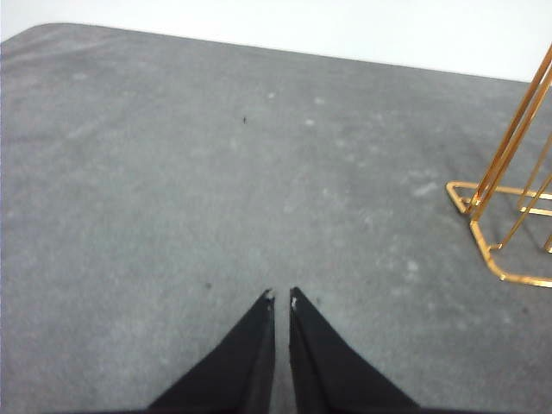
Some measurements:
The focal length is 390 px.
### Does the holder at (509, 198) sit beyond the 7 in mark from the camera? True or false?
true

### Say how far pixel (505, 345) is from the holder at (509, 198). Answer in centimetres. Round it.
19

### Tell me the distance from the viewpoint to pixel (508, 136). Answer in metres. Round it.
0.31

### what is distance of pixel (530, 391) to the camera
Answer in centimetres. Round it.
23

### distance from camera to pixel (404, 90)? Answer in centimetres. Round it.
60

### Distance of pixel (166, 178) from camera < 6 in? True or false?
false

